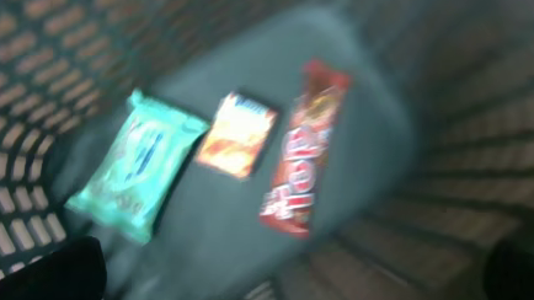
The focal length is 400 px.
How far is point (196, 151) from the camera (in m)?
0.42
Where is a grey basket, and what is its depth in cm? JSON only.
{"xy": [6, 44], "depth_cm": 25.6}
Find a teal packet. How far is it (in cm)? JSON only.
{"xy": [137, 164], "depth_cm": 38.5}
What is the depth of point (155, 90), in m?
0.42
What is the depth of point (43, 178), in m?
0.39
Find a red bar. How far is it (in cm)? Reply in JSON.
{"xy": [302, 149], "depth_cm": 41.2}
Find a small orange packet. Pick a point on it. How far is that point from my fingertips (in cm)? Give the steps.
Where the fingertips would meet: at (287, 261), depth ≈ 9.5 cm
Small orange packet: at (236, 134), depth ≈ 39.6 cm
Forward = object depth − fingertip depth = 39.6 − 9.5 = 30.1 cm
Right of the fingertips ≈ -5.3 cm
Down from the fingertips ≈ -1.9 cm
Distance = √(forward² + right² + down²) = √(30.1² + (-5.3)² + (-1.9)²) = 30.6 cm
